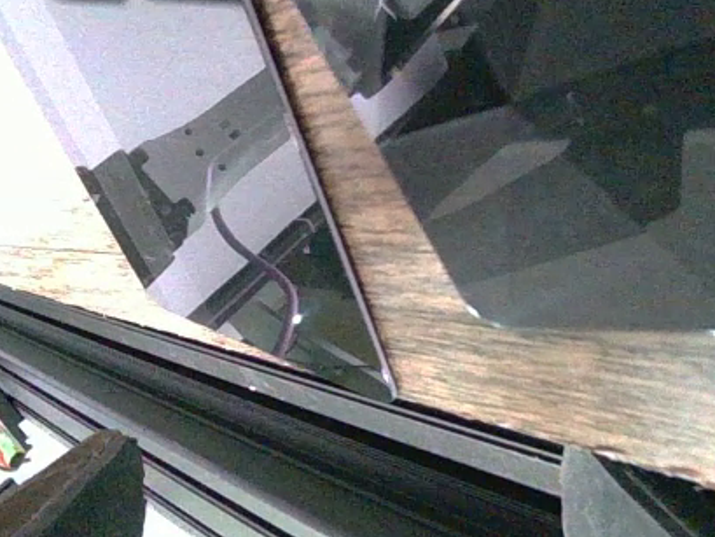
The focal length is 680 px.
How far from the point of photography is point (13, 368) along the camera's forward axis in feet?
0.873

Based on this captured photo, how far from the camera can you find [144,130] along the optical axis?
8.3 centimetres

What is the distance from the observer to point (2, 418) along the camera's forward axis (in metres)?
0.343

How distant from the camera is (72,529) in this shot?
78 millimetres

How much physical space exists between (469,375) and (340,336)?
0.061ft

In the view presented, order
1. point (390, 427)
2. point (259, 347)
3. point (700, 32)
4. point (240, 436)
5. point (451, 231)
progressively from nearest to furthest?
point (700, 32) → point (451, 231) → point (259, 347) → point (390, 427) → point (240, 436)

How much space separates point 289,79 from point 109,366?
0.179m

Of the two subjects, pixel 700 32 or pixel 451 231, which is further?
pixel 451 231

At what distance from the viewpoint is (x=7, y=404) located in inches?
13.51

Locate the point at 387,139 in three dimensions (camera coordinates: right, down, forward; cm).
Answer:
(0.2, -1.0, 5.3)

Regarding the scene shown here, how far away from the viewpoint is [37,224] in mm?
136

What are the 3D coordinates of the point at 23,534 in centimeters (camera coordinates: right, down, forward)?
(-3.3, 2.6, 6.7)

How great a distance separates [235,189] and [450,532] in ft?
0.246

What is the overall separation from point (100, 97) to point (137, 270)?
3.8cm

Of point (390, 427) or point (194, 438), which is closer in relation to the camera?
point (390, 427)

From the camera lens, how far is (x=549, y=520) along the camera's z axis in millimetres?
112

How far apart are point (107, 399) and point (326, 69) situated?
0.566ft

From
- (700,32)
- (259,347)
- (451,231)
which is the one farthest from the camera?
(259,347)

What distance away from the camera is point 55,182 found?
11.5cm

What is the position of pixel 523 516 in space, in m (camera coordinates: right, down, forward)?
(0.027, 0.041, 0.116)

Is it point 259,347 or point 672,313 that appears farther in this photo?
point 259,347

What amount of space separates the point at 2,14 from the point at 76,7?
20 mm

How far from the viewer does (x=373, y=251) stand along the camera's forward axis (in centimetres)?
6.9
